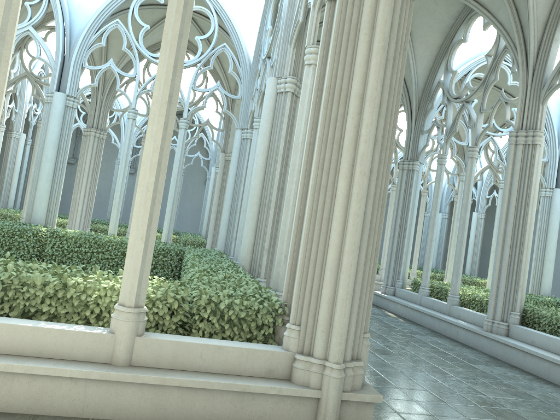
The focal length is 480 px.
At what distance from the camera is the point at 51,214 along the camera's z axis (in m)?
11.5

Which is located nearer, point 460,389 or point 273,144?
point 460,389

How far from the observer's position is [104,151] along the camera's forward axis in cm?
2830

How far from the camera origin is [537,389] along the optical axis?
6523 mm

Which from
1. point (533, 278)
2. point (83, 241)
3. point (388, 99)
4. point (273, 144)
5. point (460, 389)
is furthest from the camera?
point (533, 278)

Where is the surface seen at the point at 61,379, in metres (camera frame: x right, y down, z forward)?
(-1.59, 1.23, 3.52)

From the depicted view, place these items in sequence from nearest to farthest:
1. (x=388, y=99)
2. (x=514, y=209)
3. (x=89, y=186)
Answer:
(x=388, y=99)
(x=514, y=209)
(x=89, y=186)

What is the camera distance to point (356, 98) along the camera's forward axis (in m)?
4.05

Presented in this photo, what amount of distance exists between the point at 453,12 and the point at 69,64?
9469 mm

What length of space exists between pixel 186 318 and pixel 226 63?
13.2 metres

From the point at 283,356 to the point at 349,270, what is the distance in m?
0.90

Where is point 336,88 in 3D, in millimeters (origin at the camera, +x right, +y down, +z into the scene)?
(480, -1042, 4153)

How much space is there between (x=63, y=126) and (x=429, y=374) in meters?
9.76

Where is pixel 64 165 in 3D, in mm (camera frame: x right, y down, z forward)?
(-5188, -1061, 11693)

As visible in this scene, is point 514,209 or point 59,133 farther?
point 59,133

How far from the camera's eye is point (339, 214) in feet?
13.1

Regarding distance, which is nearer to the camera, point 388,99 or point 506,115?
point 388,99

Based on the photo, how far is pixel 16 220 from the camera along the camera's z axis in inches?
633

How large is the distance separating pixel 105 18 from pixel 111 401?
10705 mm

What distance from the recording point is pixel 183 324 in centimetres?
463

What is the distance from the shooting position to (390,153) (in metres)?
4.30

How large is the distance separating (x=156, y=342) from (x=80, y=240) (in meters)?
7.72

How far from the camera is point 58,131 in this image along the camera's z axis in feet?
37.5
